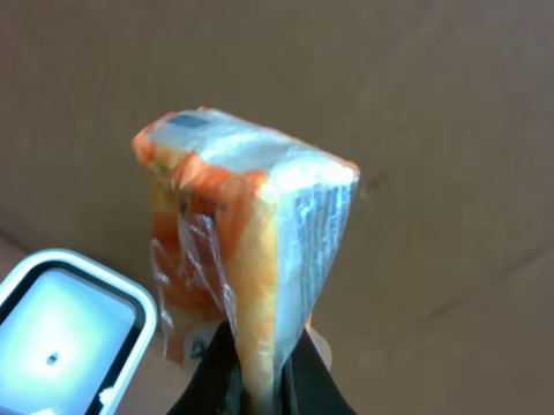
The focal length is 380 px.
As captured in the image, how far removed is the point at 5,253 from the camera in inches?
11.54

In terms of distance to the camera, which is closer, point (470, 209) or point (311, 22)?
point (311, 22)

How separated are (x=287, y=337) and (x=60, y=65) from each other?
0.232m

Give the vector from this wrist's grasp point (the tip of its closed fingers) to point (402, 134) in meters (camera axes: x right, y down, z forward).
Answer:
(0.067, -0.073, 0.103)

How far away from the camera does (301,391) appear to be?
6.3 centimetres

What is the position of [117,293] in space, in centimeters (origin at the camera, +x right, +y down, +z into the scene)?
(-9.9, 5.3, 23.0)

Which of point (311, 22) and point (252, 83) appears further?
point (252, 83)

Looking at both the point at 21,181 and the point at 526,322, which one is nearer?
the point at 526,322

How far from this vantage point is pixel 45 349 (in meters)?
0.199

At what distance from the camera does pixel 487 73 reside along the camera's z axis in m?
0.173

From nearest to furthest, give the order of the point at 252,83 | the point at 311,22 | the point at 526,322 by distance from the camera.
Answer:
the point at 311,22 → the point at 252,83 → the point at 526,322

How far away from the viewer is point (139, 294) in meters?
0.236

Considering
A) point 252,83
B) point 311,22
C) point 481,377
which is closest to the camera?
point 311,22

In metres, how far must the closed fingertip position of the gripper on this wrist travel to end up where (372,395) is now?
0.270

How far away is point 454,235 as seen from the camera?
0.728 ft

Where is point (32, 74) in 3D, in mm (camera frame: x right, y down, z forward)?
(-153, -84, 231)

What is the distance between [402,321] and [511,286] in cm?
7.4

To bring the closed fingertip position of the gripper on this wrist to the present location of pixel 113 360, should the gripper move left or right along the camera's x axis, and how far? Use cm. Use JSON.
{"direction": "left", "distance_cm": 9.2}

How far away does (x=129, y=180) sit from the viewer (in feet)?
0.841

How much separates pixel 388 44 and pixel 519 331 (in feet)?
0.675

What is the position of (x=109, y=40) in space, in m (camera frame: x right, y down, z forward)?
(-0.094, -0.094, 0.208)

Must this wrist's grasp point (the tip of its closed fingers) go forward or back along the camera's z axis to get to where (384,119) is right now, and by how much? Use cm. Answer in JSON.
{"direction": "forward", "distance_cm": 10.1}

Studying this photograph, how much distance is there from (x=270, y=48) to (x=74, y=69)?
123mm

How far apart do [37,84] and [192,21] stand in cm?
11.8

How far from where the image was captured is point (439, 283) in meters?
0.242

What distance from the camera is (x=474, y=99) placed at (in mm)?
181

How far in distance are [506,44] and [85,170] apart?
0.259 metres
